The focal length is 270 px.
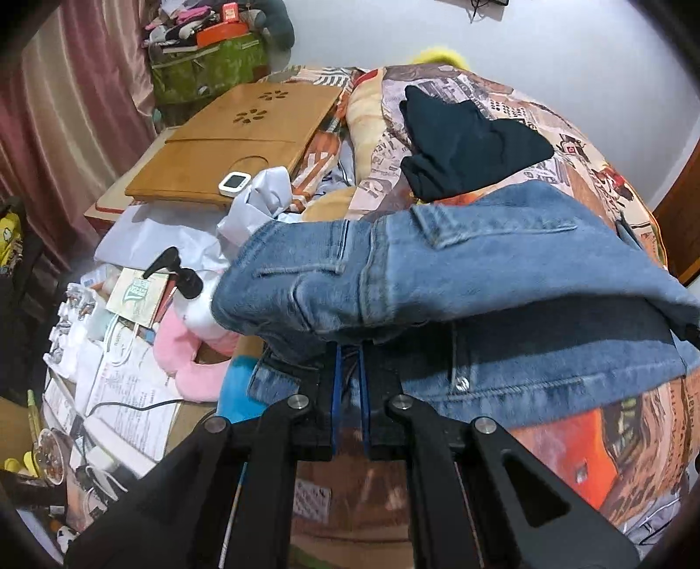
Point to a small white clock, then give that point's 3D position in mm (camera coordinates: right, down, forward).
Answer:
[234, 182], at (-167, -145, 345)

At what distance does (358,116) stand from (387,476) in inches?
21.89

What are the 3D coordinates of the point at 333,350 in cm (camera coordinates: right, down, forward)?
(-0.7, 2.8, 10.9)

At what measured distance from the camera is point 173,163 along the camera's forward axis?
0.389 meters

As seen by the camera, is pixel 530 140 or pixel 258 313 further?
pixel 530 140

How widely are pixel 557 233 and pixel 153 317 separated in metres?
0.496

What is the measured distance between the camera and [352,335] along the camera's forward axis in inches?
4.63

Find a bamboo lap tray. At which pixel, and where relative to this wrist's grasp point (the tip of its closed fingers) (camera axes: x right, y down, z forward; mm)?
[228,140], offset (-233, -305, 294)

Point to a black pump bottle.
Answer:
(184, 276)

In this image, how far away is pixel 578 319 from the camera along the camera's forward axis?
4.83 inches

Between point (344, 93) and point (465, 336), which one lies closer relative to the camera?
point (465, 336)

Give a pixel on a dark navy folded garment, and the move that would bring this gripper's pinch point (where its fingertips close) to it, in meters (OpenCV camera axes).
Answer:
(464, 145), offset (0.190, -0.264, 0.248)

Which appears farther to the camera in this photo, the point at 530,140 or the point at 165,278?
the point at 165,278

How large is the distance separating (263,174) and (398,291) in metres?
0.295

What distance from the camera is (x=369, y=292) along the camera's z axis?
0.366ft

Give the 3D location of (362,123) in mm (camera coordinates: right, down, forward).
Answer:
(22, -296, 440)

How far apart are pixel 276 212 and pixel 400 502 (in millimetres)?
356

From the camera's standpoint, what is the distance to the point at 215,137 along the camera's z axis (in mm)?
430

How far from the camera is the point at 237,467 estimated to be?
5.9 centimetres

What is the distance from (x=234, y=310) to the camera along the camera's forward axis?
12.4cm

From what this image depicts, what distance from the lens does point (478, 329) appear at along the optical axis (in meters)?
0.140
